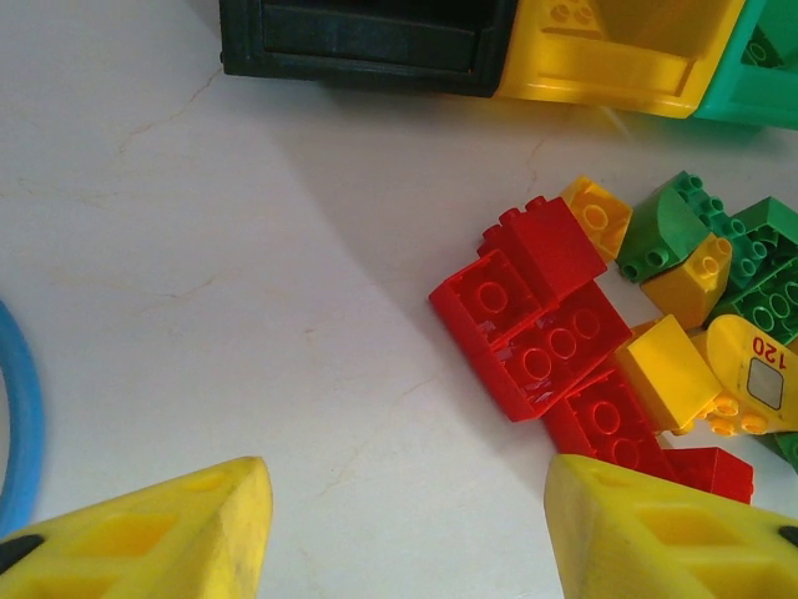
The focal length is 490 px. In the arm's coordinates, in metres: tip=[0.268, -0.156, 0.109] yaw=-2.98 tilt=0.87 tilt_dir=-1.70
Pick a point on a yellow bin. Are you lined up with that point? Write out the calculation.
Yellow bin: pixel (630, 55)
Where the gripper would land, going straight down: (324, 486)
Error right in the picture ≈ 0.131 m
Error up in the picture ≈ 0.193 m
Picture right, in the arm's axes = (cos(yaw), sin(yaw)) = (cos(-2.98), sin(-2.98)) = (-0.987, -0.161)
Picture up, in the arm's axes = (-sin(yaw), cos(yaw)) = (0.161, -0.987)
Move = error right · picture right + error up · picture up = 0.131 · (-0.987, -0.161) + 0.193 · (0.161, -0.987) = (-0.098, -0.212) m
New position = tip + move = (0.268, -0.156) + (-0.098, -0.212) = (0.170, -0.368) m
Distance to move = √((-0.098)² + (-0.212)²) = 0.234 m
Lined up (within 0.02 m)? 0.234 ≥ 0.02, so no
